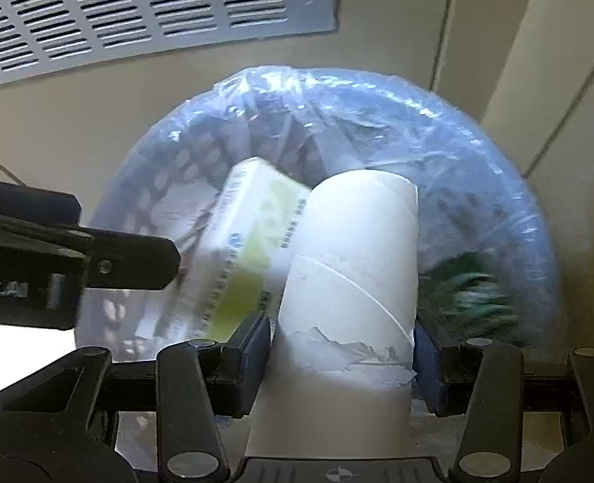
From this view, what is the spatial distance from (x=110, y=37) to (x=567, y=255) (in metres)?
0.263

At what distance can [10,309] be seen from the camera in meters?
0.103

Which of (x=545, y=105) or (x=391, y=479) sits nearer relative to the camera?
(x=391, y=479)

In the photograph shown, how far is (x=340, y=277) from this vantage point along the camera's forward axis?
0.136 metres

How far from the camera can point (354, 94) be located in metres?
0.262

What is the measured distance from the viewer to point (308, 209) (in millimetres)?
169

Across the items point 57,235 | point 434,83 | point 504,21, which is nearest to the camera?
point 57,235

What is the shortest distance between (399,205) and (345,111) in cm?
12.6

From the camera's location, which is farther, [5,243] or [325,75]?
[325,75]

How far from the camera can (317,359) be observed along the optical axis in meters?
0.119

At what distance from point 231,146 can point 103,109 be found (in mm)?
102

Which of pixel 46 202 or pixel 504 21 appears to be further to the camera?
pixel 504 21

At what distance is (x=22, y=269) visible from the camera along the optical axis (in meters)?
0.102

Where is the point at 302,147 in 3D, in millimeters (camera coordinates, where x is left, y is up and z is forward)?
(-3, 54, 285)

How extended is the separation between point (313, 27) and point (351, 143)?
0.071m

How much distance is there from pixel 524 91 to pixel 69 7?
0.252m

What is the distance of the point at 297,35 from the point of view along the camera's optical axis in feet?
0.818

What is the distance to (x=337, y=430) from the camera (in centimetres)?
10.7

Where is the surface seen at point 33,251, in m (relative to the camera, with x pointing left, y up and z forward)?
(0.061, -0.003, 0.104)

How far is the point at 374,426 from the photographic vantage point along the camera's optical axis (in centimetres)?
10.9

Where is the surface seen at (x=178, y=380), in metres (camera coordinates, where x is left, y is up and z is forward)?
(0.021, -0.025, 0.085)

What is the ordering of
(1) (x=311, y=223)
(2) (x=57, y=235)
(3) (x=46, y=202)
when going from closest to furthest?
1. (2) (x=57, y=235)
2. (1) (x=311, y=223)
3. (3) (x=46, y=202)

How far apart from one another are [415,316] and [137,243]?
91 mm
